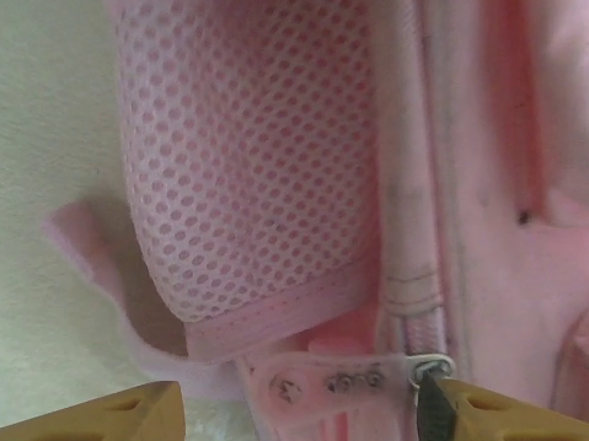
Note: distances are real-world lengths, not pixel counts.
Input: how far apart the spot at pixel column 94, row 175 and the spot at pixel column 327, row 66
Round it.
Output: About 6 cm.
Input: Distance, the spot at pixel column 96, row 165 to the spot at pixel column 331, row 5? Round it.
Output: About 7 cm.
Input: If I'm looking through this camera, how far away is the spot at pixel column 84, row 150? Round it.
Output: About 12 cm.
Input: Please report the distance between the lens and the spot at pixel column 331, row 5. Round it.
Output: About 9 cm.
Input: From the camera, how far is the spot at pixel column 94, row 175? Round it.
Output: About 12 cm.
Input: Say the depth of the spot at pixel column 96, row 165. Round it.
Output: About 12 cm.
